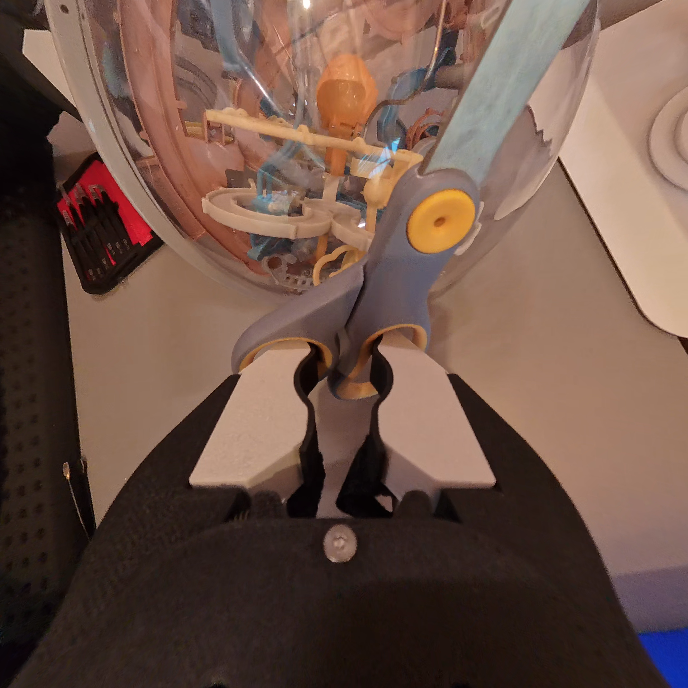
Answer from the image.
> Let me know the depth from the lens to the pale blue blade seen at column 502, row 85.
Around 2.4 in
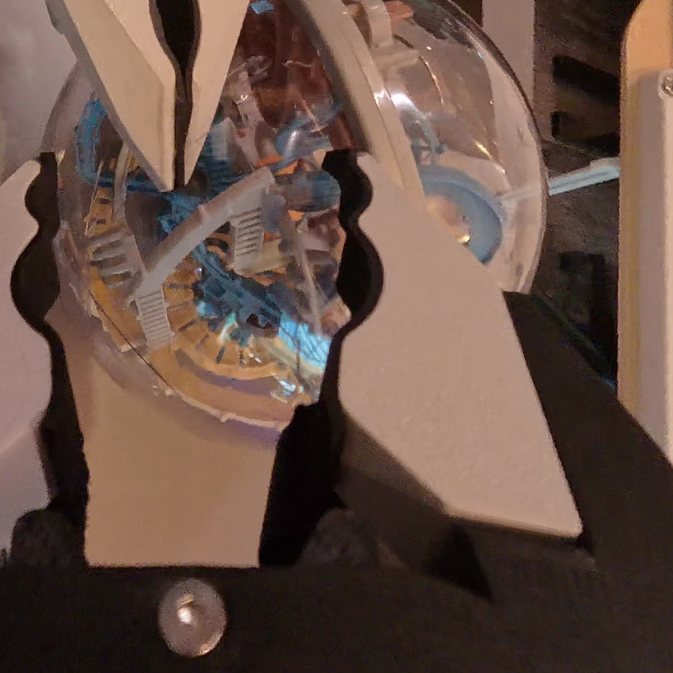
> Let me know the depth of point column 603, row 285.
Around 75.1 in
